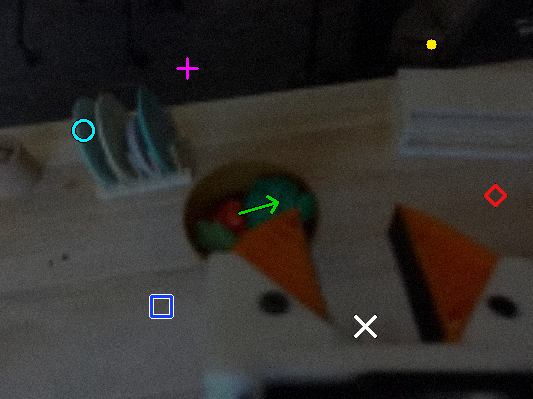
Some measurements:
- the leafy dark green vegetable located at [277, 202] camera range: 42 cm
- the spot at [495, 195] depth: 53 cm
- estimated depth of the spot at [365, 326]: 44 cm
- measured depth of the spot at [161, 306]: 46 cm
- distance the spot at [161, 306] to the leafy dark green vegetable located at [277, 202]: 18 cm
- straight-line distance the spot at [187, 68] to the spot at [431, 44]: 113 cm
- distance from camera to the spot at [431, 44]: 185 cm
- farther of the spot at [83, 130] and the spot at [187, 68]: The spot at [187, 68]
